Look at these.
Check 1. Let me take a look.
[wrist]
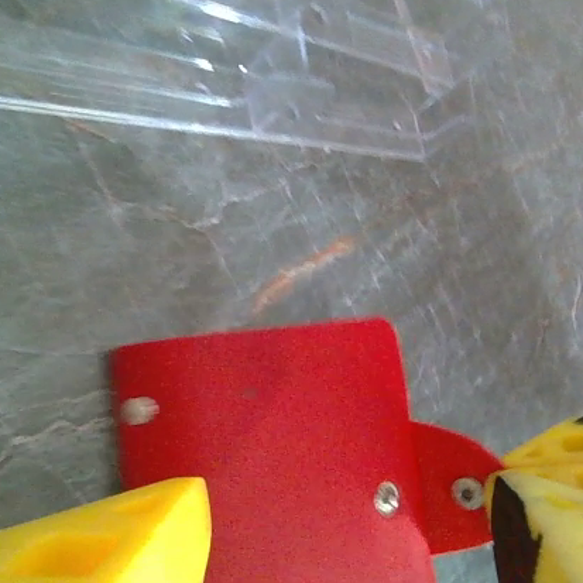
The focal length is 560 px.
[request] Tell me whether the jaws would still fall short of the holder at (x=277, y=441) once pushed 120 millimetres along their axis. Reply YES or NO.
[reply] NO
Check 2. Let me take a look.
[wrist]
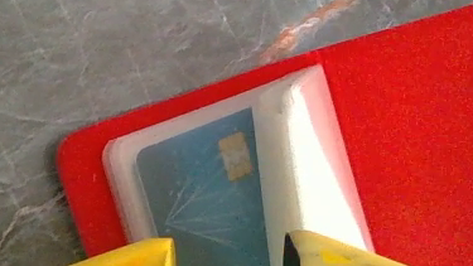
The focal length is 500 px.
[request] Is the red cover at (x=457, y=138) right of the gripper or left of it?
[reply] right
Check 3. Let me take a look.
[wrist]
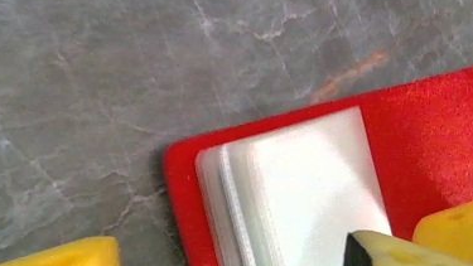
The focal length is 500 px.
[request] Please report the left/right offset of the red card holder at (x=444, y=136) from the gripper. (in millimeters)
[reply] right by 88
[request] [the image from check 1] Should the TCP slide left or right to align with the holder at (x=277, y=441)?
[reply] left
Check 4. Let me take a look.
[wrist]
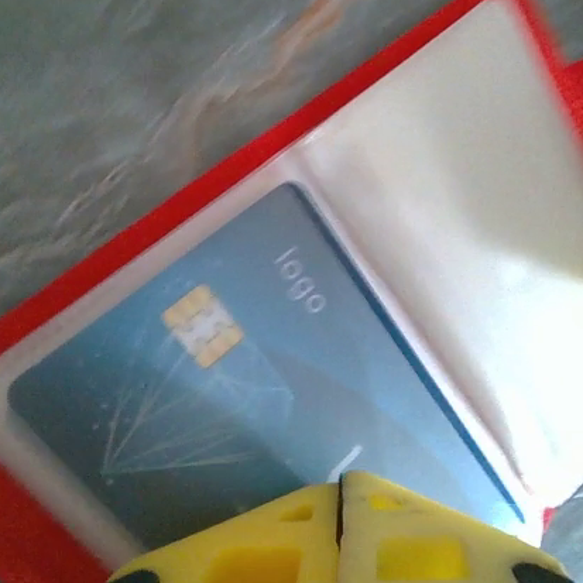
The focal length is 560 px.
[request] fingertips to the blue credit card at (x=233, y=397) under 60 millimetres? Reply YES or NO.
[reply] YES
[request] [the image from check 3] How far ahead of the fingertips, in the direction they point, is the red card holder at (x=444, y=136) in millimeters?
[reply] 105
